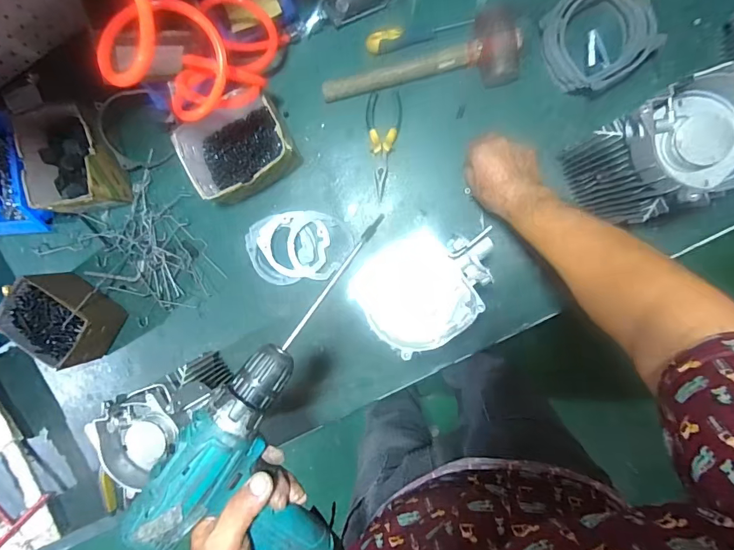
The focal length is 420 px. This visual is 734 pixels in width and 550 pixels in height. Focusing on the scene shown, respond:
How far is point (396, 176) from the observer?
2.139 ft

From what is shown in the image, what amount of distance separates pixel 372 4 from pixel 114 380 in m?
0.747

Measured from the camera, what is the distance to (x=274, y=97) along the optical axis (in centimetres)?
64.3

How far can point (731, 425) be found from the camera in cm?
24.2

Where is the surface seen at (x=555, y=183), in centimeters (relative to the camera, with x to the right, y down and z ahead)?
(27.7, -13.6, 64.4)

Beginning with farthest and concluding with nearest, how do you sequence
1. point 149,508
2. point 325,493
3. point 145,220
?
point 325,493
point 145,220
point 149,508

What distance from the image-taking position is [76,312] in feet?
1.985

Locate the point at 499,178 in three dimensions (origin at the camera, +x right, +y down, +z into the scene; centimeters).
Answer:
(16.2, -12.0, 53.4)

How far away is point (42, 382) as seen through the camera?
2.364 ft

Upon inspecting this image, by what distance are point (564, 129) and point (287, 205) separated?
426mm

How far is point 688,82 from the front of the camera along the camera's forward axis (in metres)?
0.426

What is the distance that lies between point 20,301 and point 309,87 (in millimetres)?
567

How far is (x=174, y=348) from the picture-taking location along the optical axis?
70.3cm

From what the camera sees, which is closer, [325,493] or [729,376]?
[729,376]

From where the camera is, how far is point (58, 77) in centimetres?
69.5

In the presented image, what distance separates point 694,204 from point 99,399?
901 mm

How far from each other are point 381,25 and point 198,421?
1.943ft

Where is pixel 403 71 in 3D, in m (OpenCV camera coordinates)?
(0.050, -0.293, 0.610)

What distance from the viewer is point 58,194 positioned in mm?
657

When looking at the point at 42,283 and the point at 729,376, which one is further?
the point at 42,283

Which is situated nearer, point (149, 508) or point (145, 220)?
point (149, 508)

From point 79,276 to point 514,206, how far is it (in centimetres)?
70.0

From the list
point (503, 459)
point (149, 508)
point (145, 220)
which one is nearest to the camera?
point (149, 508)
